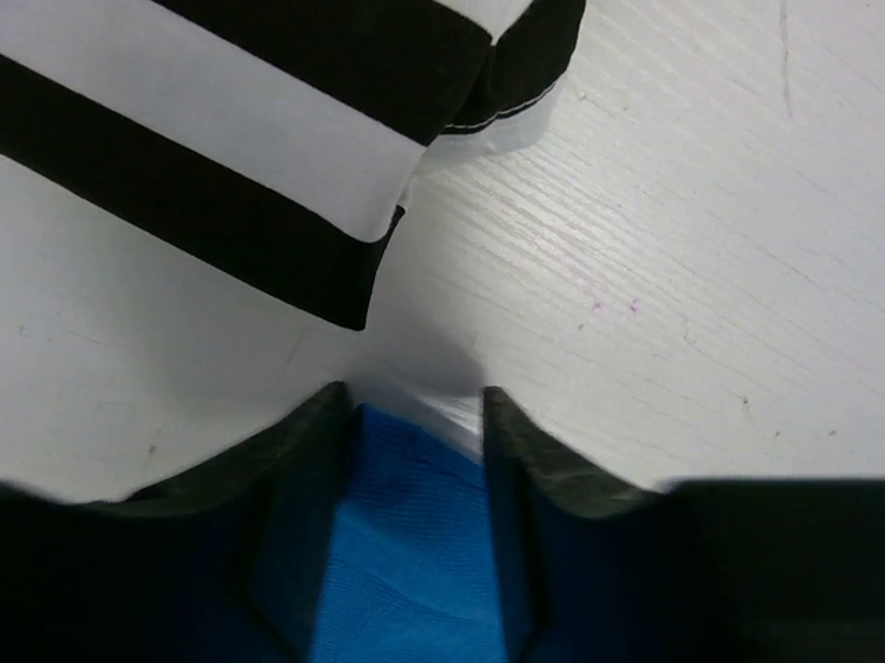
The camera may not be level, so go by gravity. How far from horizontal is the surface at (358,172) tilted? approximately 12 degrees
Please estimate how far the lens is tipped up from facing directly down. approximately 22 degrees
